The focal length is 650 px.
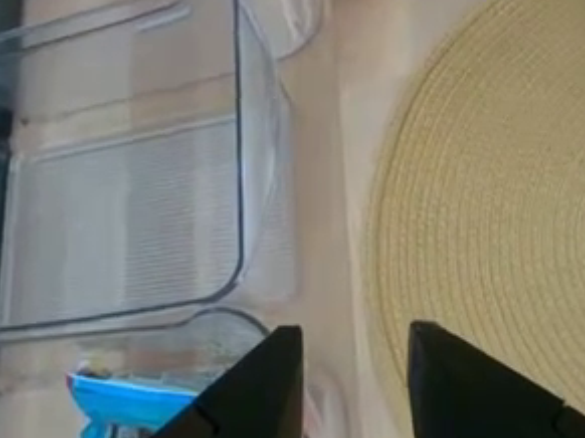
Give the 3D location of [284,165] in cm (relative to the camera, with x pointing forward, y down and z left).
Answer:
(38.0, -3.0, 0.5)

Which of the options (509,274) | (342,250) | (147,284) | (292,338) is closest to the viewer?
(292,338)

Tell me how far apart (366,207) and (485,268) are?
71 mm

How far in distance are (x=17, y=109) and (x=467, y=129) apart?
1.028ft

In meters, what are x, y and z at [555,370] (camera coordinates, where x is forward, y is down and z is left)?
(0.296, 0.070, -0.122)

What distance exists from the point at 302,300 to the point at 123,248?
4.88 inches

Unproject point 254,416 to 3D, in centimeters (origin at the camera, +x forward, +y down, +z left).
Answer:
(7.1, 2.2, 0.4)

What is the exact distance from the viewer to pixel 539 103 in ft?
1.10

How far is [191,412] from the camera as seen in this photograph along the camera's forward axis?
0.237 feet

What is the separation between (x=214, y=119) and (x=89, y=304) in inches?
5.41

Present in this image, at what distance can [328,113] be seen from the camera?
380 millimetres

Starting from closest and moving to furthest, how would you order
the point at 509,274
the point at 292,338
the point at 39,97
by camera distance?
1. the point at 292,338
2. the point at 509,274
3. the point at 39,97

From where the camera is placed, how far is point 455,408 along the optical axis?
0.09 m

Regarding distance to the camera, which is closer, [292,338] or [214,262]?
[292,338]

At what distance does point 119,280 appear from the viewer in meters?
0.40

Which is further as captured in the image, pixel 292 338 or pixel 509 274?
pixel 509 274

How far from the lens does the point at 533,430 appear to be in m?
0.07

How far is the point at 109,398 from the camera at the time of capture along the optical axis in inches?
12.85

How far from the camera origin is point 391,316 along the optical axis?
0.33m

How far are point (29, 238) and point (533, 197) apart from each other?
0.31 meters

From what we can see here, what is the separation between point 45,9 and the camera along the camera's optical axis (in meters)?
0.49

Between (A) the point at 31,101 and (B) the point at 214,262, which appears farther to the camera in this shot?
(A) the point at 31,101

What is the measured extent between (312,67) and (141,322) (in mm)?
182
